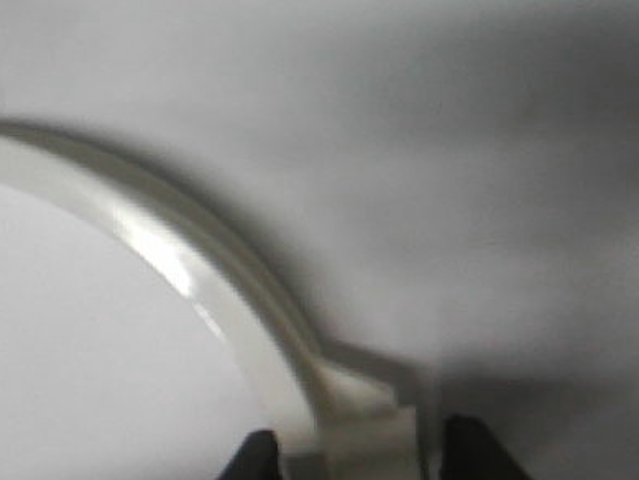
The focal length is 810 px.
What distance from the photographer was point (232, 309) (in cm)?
10.2

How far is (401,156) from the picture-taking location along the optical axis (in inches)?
4.65

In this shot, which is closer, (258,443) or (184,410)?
(258,443)

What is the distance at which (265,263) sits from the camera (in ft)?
0.398

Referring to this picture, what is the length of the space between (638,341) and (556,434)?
18mm

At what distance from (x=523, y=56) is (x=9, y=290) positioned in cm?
8.5

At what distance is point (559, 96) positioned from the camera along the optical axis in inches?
4.52

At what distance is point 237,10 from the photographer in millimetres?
119

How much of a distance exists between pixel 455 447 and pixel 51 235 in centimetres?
6.9

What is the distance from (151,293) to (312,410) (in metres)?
0.036

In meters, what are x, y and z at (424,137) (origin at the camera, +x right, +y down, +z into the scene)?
(0.015, -0.015, 0.117)

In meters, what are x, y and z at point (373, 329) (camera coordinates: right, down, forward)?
(0.008, 0.013, 0.121)

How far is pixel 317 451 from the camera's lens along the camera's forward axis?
0.102m

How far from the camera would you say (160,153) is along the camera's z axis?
0.402ft

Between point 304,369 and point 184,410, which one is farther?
point 184,410

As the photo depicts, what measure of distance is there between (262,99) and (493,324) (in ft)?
0.156

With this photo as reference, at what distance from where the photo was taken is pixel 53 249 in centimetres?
12.7

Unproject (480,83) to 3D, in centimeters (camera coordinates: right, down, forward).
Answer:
(2.3, -2.2, 11.6)

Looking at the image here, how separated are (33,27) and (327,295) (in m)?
0.058

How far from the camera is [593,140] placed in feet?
0.376
